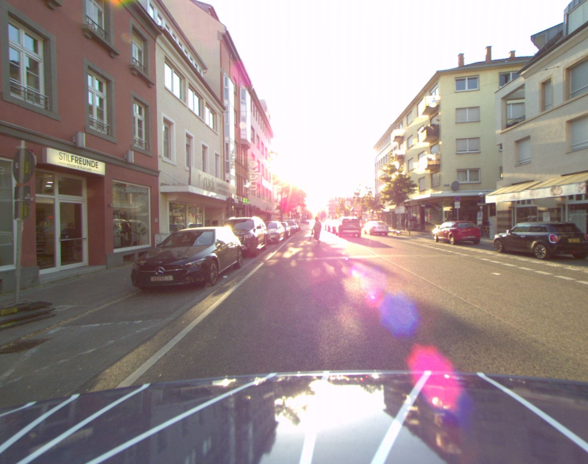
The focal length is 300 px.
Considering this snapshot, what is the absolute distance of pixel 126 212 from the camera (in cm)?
1357

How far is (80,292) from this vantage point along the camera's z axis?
8131 mm

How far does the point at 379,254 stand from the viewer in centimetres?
1298

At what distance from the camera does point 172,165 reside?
49.5ft

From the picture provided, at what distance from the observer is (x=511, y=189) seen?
719 inches

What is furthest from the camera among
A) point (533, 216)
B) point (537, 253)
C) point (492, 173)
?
point (492, 173)

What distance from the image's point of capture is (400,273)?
8545 mm

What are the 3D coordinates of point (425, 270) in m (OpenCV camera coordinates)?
(4.14, 1.19, 8.98)

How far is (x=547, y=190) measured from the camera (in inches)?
538

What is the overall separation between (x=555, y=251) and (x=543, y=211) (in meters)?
7.85

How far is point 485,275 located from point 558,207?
435 inches

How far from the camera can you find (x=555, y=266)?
9.57 meters

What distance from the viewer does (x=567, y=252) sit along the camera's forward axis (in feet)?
31.7

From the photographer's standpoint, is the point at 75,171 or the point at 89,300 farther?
the point at 75,171

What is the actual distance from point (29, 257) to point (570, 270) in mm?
15120

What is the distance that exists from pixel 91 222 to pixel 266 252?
25.5ft

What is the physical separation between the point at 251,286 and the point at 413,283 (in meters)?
4.12

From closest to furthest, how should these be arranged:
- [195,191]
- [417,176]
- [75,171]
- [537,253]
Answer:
[75,171] → [537,253] → [195,191] → [417,176]

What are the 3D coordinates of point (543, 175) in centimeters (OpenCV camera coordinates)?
(1425, -319, 1551)

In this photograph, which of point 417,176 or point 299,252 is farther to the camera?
point 417,176

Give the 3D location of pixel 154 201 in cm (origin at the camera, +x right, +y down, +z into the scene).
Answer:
(-585, -131, 1355)

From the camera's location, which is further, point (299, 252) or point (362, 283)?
point (299, 252)

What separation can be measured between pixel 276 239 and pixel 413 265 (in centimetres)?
1127
